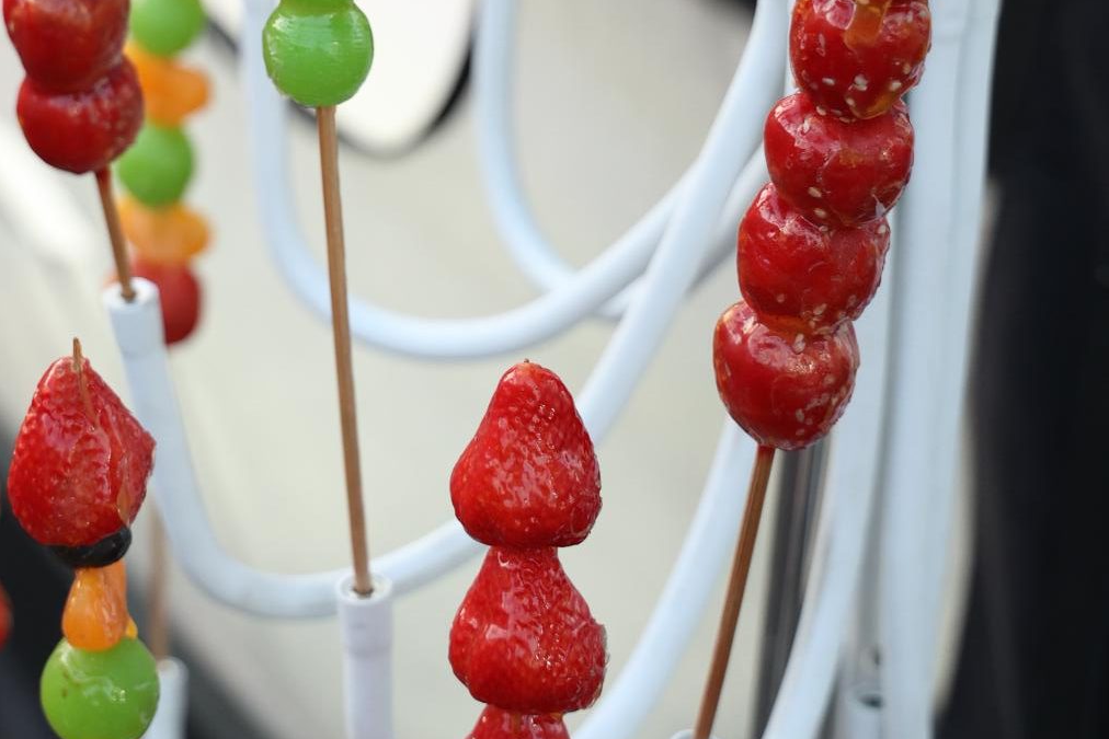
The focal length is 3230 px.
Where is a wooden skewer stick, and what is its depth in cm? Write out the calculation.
Pixel: (344, 347)
Edges: (322, 106), (362, 592)
Apparent span = sqrt((362 - 322)**2 + (592 - 106)**2) = 488 px
Real span ~ 11.1 cm
Depth = focal length * real span / apparent span = 3230 * 11.1 / 488 = 73.5 cm
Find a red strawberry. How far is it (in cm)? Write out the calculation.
Pixel: (77, 459)
Edges: (72, 546), (77, 345)
Apparent span = sqrt((77 - 72)**2 + (546 - 345)**2) = 201 px
Real span ~ 4.2 cm
Depth = focal length * real span / apparent span = 3230 * 4.2 / 201 = 67.5 cm
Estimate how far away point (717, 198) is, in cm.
80.0
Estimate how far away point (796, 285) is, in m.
0.664
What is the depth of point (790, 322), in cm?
67.0
